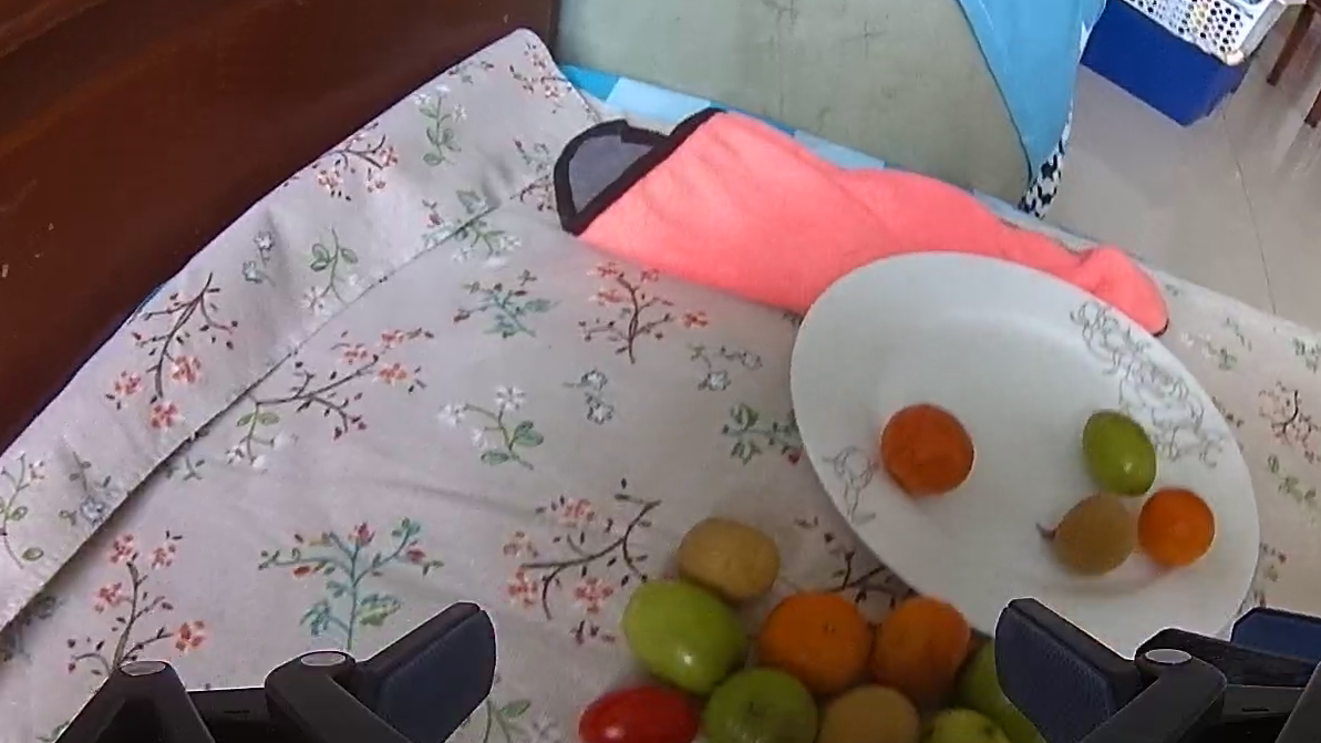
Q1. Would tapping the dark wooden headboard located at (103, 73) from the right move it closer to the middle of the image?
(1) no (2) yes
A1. 1

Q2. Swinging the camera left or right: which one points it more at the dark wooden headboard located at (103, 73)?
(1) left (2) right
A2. 1

